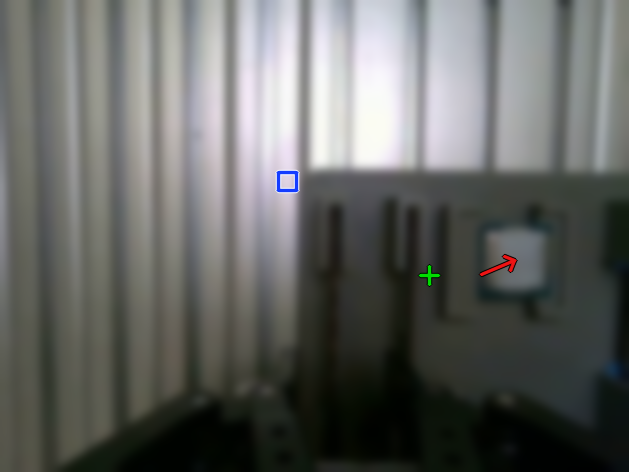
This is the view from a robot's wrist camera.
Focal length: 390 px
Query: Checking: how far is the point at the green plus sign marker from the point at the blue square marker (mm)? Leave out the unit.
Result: 90
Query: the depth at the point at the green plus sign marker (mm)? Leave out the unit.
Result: 203
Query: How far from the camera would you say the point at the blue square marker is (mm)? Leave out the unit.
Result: 207
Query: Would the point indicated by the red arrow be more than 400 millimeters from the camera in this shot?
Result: No
